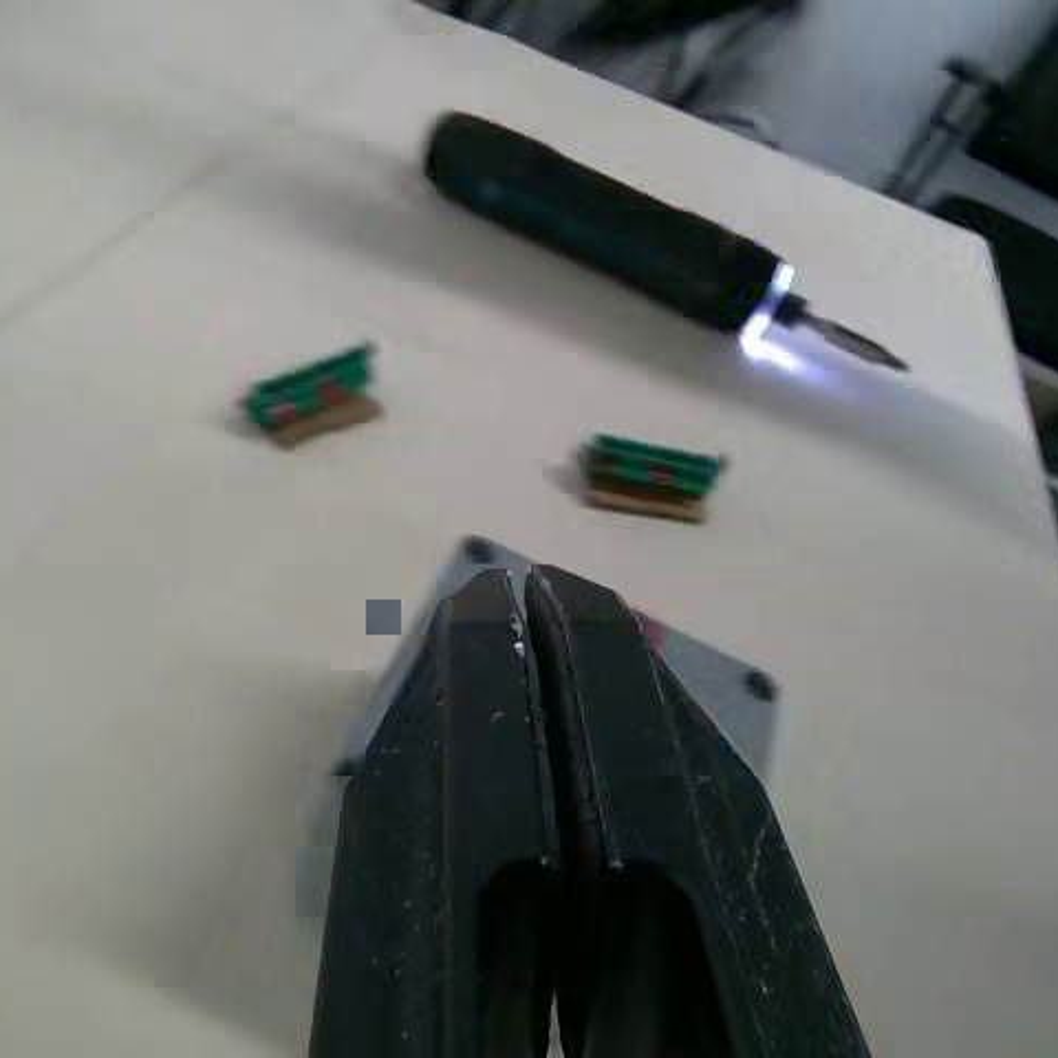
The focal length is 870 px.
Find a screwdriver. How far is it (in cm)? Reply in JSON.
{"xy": [704, 270], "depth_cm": 36.9}
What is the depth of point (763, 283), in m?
0.373
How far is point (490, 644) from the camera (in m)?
0.076
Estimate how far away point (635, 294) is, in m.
0.386
